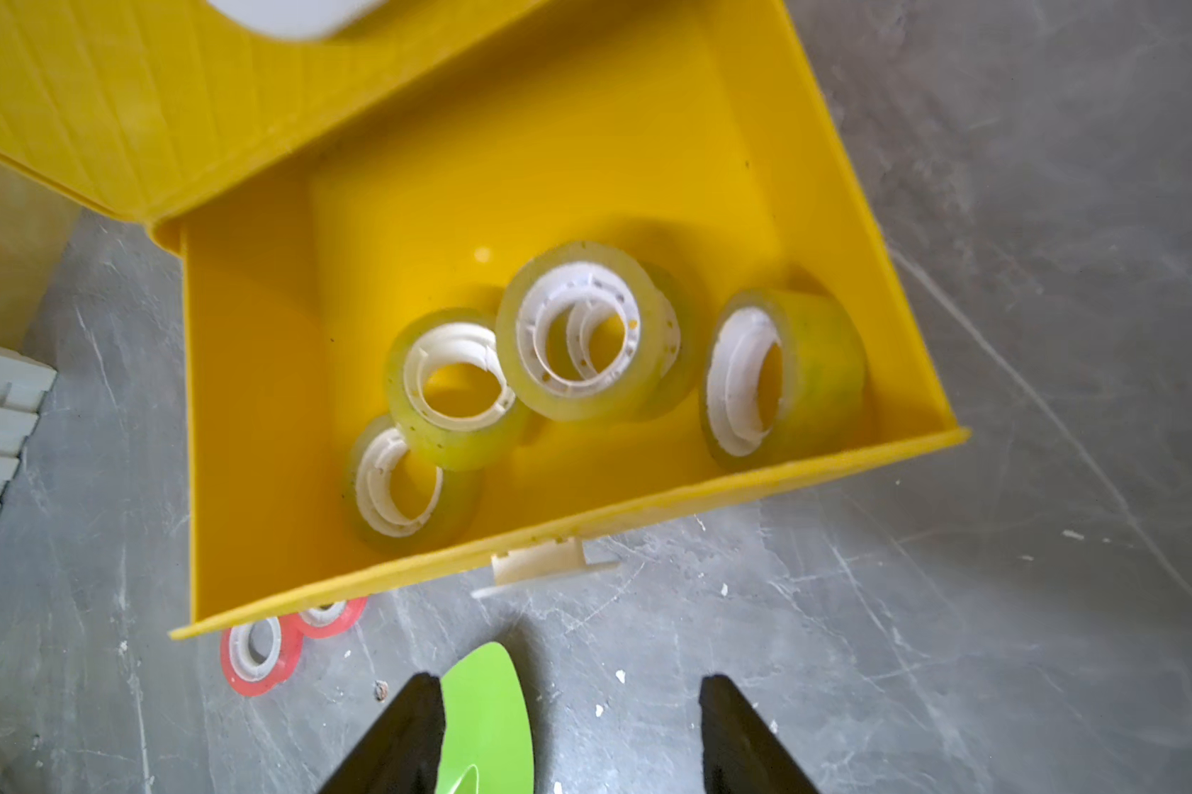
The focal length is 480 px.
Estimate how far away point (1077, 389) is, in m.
0.19
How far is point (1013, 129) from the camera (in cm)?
21.3
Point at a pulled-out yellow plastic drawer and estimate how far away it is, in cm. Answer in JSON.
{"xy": [628, 125], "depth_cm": 17.7}
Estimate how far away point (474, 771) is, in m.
0.22
